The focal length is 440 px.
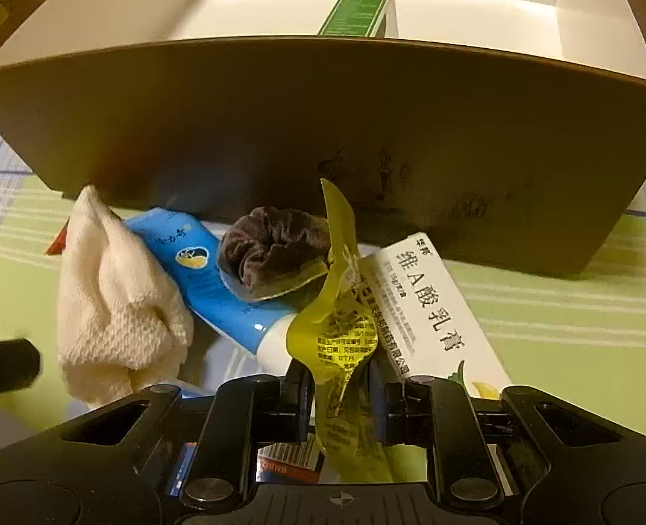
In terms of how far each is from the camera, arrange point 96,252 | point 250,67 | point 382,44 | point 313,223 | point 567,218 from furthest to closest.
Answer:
point 313,223
point 96,252
point 567,218
point 250,67
point 382,44

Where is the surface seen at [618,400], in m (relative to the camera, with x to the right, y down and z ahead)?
(0.131, 0.062, 0.163)

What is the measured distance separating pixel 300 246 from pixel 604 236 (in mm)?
130

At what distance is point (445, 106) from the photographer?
127 millimetres

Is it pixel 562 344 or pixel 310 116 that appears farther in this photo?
pixel 562 344

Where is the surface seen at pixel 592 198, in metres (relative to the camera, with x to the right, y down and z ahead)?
(0.097, -0.023, 0.141)

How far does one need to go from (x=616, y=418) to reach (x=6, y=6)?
4.259 ft

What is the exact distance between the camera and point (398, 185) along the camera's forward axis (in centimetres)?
17.1

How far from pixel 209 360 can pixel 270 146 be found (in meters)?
0.105

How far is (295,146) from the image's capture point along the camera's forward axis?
166 mm

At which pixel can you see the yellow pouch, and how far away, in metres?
[334,334], 0.130 metres

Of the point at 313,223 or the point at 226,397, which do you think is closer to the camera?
the point at 226,397

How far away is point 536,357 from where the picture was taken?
181 millimetres

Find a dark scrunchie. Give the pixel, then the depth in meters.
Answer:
(276, 251), 0.189 meters

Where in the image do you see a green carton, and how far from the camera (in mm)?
(357, 9), 225 mm

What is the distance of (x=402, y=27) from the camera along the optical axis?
0.297 meters

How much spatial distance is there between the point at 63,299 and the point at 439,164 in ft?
0.520

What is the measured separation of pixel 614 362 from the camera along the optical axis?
0.172 m

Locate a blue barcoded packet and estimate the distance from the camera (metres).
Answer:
(287,456), 0.151 metres

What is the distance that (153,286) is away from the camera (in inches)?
7.16

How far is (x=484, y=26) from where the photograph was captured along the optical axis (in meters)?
0.285

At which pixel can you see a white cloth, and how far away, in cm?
(118, 311), 17.2 cm

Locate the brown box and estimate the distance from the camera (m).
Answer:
(330, 124), 0.150 m
